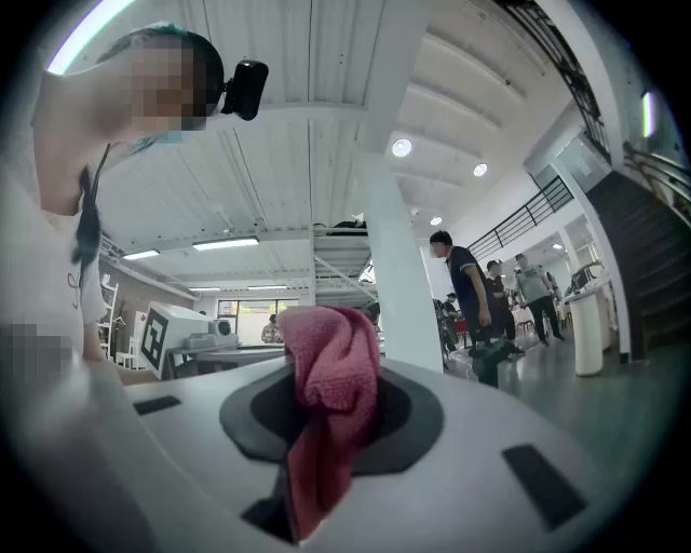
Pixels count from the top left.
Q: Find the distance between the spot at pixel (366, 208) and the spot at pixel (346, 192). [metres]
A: 1.05 m.
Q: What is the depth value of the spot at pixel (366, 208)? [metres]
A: 1.16 m.
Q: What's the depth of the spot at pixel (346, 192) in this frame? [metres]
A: 2.01 m.
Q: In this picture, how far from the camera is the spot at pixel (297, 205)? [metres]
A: 2.13 m.
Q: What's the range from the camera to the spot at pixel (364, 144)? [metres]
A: 1.25 m.
